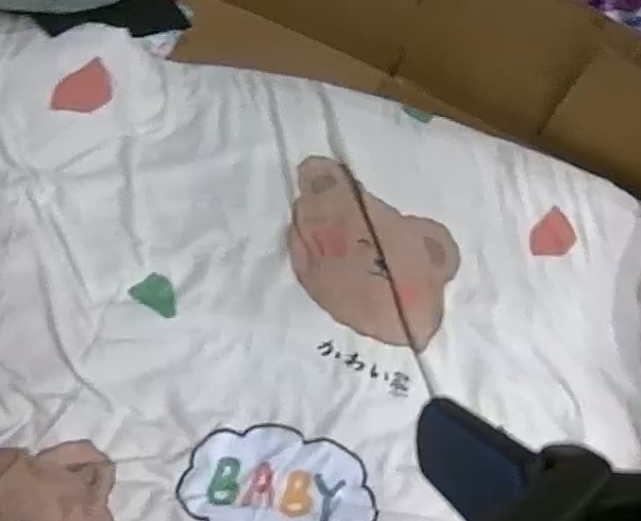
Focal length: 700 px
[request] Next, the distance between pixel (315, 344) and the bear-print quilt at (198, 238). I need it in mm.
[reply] 155 millimetres
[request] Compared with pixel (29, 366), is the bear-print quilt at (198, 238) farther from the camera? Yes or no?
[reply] yes
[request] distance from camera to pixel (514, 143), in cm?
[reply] 80.5 centimetres
